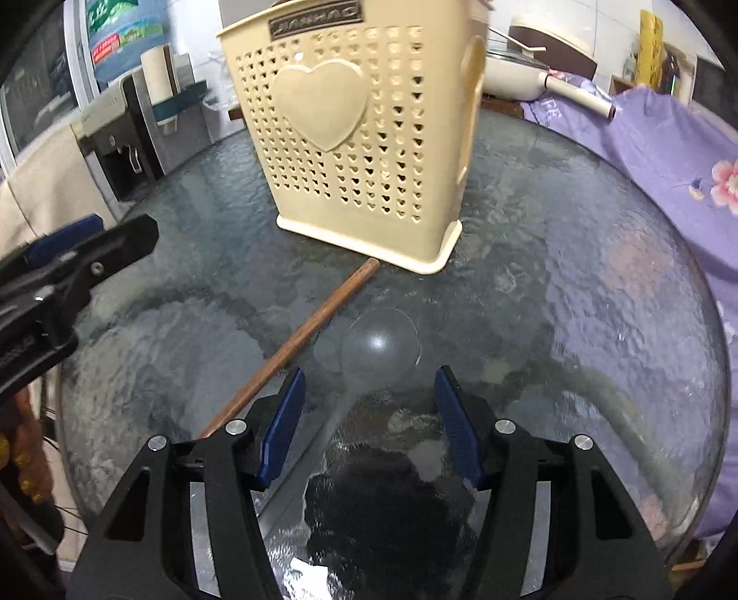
- Find the distance between pixel x=364, y=365 and the camera. Give it in meters.
- 0.140 m
- Figure out whether pixel x=360, y=146 or pixel x=141, y=199 is nearer the camera.
- Pixel x=360, y=146
- Find the distance between pixel x=364, y=365 and pixel x=360, y=146. Give it in meters.
- 0.109 m
- Is the distance from the camera to pixel x=428, y=511 greater than the distance to pixel x=488, y=106? (Y/N)
- N
- Is pixel x=544, y=462 located more distant from the camera compared to pixel x=224, y=189? (Y/N)
- N
- how far is pixel x=488, y=106 from pixel x=141, y=199 in real life
Give it in meters.
- 0.705 m
